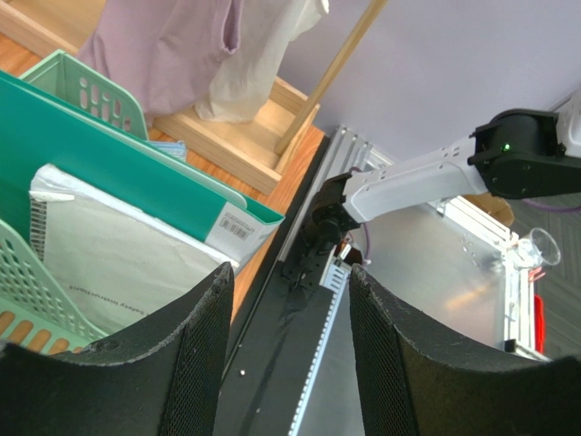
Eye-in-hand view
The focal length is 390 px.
If air were blown at the white notebook @ 118,254 from the photo's middle outward, which way would the white notebook @ 118,254 be pushed, left or right?

left

Compared with panning right, does panning the camera left carry more or less chance of the teal folder @ 100,173 blocking the middle of the view?

more

